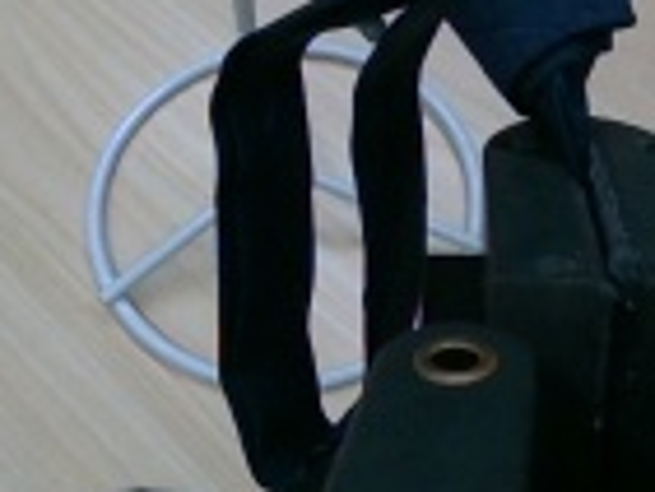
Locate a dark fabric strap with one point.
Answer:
[299,211]

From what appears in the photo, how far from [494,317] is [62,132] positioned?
317 mm

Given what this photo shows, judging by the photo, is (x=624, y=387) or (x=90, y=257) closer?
(x=624, y=387)

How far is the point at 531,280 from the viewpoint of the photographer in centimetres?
8.0

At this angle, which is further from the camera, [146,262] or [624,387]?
[146,262]

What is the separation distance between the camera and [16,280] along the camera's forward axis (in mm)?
352

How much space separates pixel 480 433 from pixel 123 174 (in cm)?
31.5

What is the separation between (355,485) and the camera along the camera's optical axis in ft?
0.208

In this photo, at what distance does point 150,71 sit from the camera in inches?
15.27

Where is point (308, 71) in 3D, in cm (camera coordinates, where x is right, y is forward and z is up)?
(-0.6, 38.7, 6.7)

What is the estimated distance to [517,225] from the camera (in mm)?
87

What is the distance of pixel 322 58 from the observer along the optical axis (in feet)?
1.275

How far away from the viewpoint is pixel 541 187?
0.303 feet

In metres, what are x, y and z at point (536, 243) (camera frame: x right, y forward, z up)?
(0.018, 0.085, 0.000)

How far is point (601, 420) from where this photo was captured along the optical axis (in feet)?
0.271
